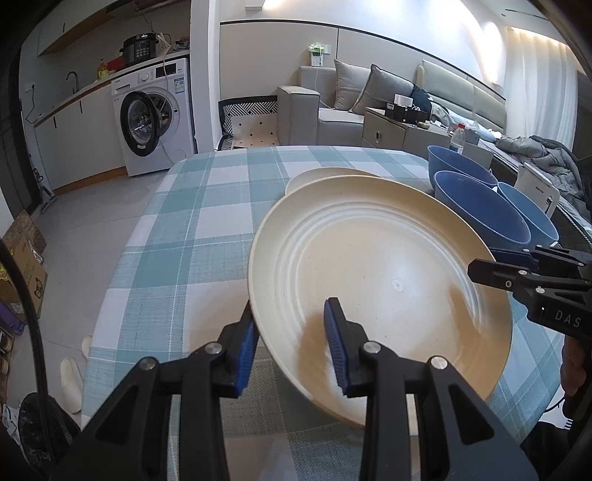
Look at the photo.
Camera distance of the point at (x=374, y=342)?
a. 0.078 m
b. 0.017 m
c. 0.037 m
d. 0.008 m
a. 0.078 m
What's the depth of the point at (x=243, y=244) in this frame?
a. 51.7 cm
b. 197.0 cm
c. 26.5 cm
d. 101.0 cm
c. 26.5 cm
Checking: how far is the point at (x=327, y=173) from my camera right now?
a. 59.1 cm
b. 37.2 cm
b. 37.2 cm
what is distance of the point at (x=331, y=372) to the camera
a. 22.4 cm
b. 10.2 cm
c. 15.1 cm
b. 10.2 cm
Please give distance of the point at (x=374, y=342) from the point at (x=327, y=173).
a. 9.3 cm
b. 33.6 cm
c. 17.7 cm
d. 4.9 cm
b. 33.6 cm
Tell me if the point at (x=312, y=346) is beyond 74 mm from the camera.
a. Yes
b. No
a. Yes
